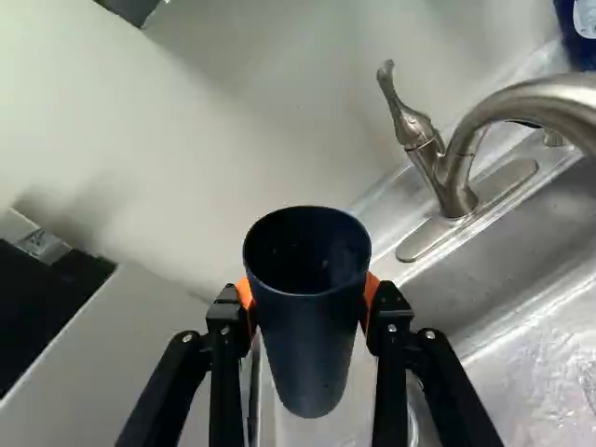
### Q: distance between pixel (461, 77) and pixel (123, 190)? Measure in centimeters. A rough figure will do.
About 64 centimeters, straight-line.

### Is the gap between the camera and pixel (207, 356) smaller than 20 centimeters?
yes

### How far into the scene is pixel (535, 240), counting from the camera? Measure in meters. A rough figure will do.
Maybe 0.36 meters.

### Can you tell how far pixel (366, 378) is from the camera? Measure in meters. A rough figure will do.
About 0.37 meters from the camera.

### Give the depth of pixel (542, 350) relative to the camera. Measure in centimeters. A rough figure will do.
Roughly 35 centimeters.

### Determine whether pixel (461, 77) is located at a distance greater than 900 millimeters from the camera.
no

